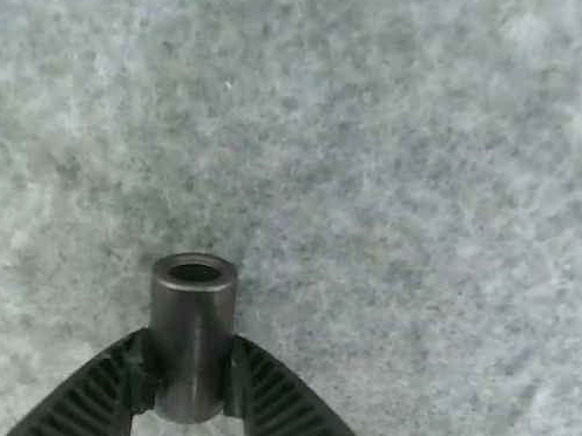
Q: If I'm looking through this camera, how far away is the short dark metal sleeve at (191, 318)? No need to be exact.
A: Approx. 11 cm
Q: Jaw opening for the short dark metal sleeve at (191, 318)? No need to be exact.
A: Approx. 2 cm
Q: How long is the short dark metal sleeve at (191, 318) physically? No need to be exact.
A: Approx. 4 cm
